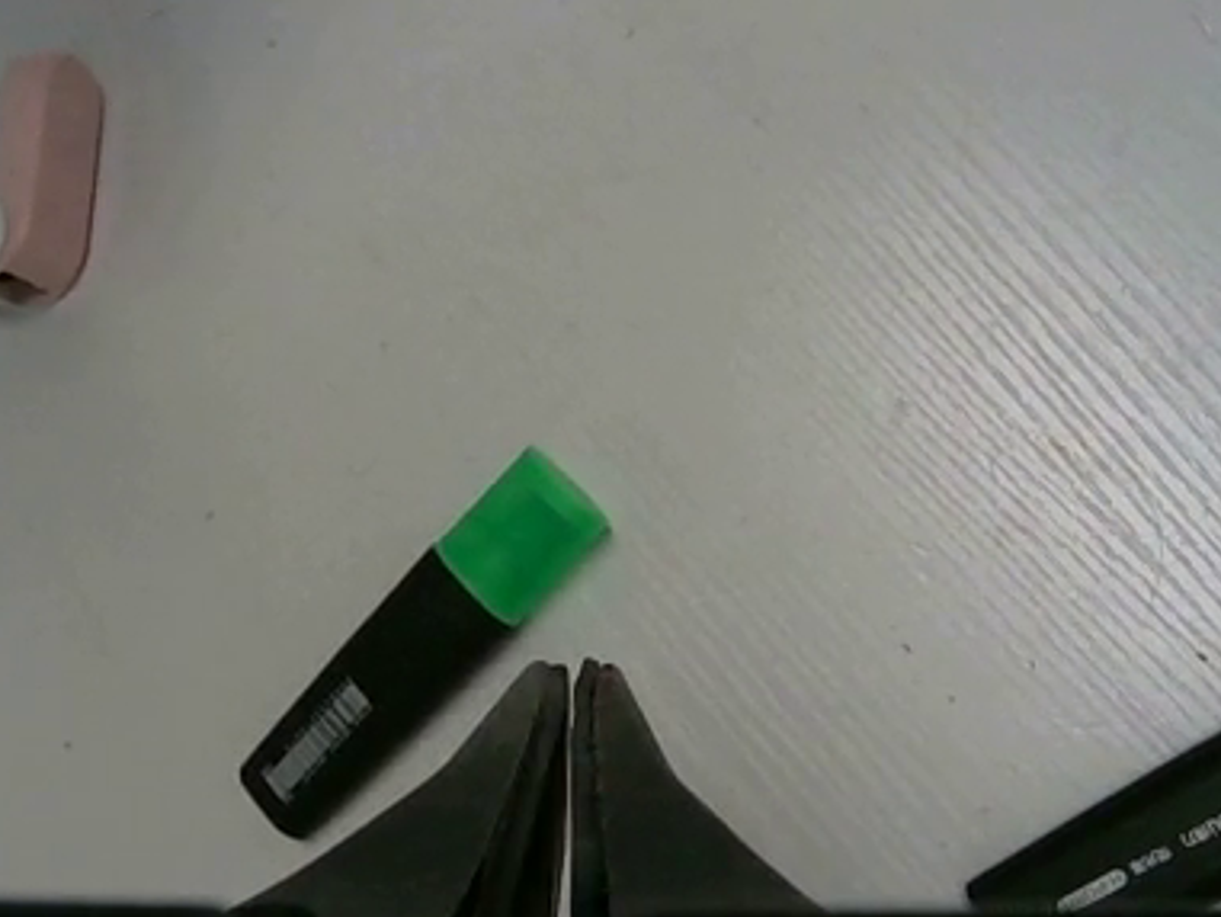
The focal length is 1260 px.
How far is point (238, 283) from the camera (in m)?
0.325
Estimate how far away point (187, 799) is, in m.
0.308
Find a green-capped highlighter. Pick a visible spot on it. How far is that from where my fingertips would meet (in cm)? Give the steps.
Where the fingertips would meet: pixel (572, 694), depth ≈ 14.9 cm
Green-capped highlighter: pixel (427, 639), depth ≈ 28.1 cm
Ahead = object depth − fingertip depth = 28.1 − 14.9 = 13.2 cm
Right of the fingertips ≈ -3.8 cm
Down from the fingertips ≈ 0.2 cm
Straight-line distance = √(ahead² + right² + down²) = √(13.2² + (-3.8)² + 0.2²) = 13.7 cm
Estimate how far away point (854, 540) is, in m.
0.271
